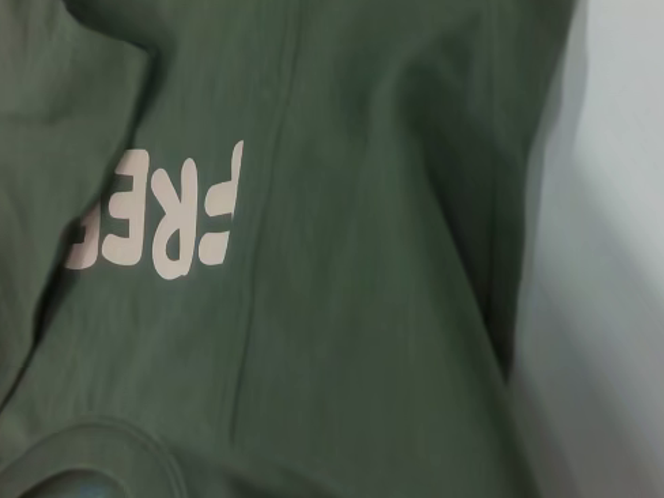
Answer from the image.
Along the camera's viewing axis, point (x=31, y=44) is 41.4 cm out.
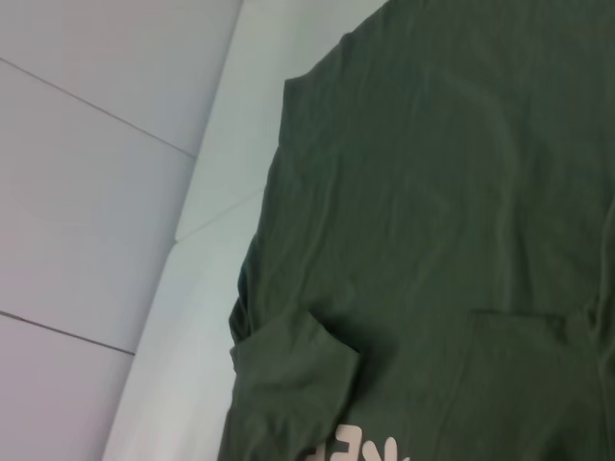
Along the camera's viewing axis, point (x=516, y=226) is 37.0 cm out.
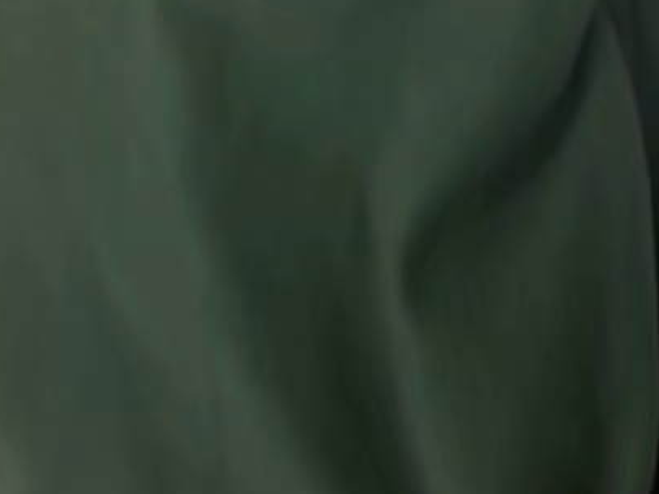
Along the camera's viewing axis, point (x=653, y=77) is 21.0 cm out.
